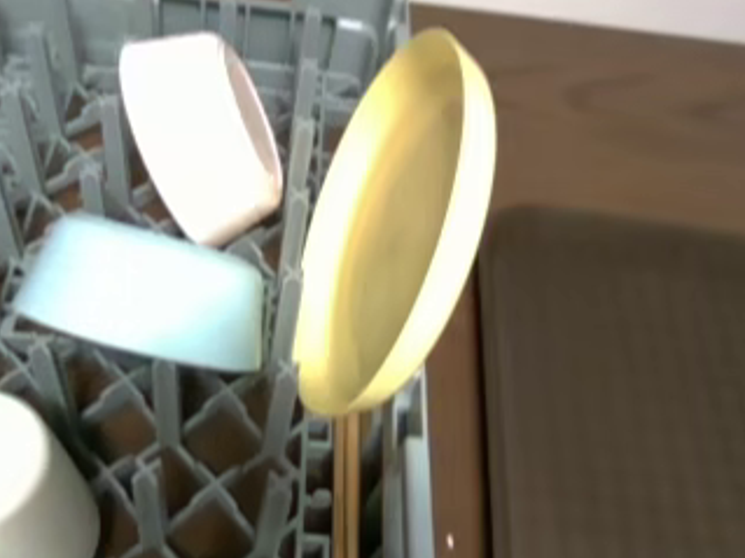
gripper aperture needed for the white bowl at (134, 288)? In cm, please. 5.0 centimetres.
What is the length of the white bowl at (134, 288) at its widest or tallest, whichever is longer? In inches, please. 4.1 inches.
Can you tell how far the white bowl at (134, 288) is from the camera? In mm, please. 311 millimetres.
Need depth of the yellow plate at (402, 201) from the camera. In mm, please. 384 millimetres.
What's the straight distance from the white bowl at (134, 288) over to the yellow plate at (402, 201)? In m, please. 0.150 metres.
